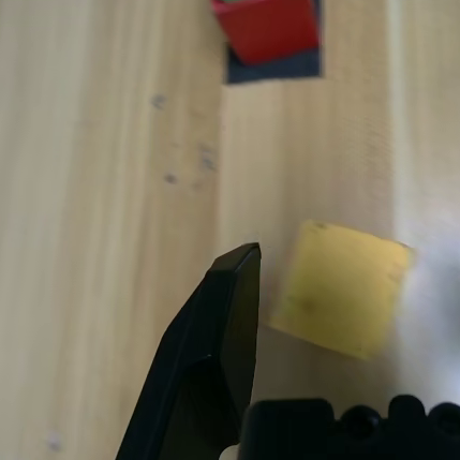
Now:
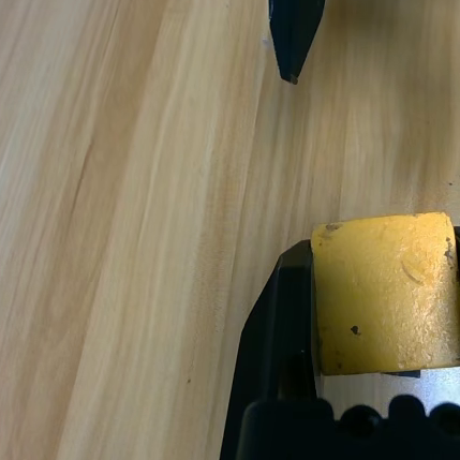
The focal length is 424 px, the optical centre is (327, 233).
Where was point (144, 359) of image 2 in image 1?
[55, 108]
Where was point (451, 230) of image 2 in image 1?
moved
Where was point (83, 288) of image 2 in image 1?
out of view
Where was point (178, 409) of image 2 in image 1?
[93, 148]
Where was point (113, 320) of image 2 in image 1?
[19, 76]
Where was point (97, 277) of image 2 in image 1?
out of view
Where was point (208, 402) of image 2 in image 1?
[123, 137]
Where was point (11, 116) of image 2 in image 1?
out of view
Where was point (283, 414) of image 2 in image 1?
on the gripper
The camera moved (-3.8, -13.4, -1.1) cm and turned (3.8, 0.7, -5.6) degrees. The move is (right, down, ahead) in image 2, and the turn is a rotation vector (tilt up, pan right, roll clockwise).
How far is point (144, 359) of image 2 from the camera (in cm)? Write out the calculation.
Same point in image 1: (55, 108)
Lens distortion: small
With the camera's turn undone = (55, 108) rotated by (-3.8, -0.7, 5.6) degrees = (65, 111)
Parallax in y = 111 - 359 = -248 px
Pixels from centre = 111 - 233 = -122 px
Depth = (focal length * move down - pixels from centre * move ahead) / parallax = (424 * (-13.4) - (-122) * (-1.1)) / (-248) = (-5681.6 - 134.2) / (-248) = -5815.8 / (-248) = 23.5 cm
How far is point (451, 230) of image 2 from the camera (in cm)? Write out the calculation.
Same point in image 1: it moved, so can't triangulate
Depth by eye ≈ 12.0 cm
